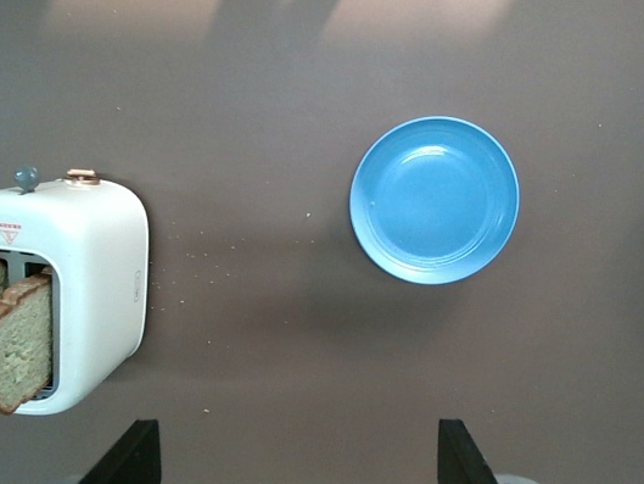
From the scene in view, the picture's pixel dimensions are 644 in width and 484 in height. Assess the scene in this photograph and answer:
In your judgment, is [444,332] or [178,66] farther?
[444,332]

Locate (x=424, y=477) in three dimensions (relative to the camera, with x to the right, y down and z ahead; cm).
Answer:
(14.5, 33.2, 65.5)

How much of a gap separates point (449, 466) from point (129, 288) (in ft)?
1.582

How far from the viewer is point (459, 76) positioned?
1.802 feet

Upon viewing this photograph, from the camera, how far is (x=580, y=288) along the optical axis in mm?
595

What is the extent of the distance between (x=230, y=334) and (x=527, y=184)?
42.0 centimetres

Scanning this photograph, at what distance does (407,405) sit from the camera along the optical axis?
0.633 m

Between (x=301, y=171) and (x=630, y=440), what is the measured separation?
580 millimetres

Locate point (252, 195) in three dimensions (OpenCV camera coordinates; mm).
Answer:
(-85, -57, 583)

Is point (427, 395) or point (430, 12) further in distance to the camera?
point (427, 395)

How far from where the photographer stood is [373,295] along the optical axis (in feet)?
1.981

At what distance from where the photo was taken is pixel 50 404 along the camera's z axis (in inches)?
18.30

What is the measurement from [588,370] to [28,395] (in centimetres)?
65.3

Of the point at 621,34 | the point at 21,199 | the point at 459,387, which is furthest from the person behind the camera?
the point at 459,387

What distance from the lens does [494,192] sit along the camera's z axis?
22.02 inches

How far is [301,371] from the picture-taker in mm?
627

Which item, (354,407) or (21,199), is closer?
(21,199)

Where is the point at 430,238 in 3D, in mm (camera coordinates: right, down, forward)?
(134, -4, 579)

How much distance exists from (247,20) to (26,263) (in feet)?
1.149

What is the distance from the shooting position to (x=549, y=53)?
0.541m

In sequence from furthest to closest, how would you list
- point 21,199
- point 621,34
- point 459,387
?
1. point 459,387
2. point 621,34
3. point 21,199

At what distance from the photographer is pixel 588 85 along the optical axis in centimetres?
54.7

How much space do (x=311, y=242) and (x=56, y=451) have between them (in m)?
0.472
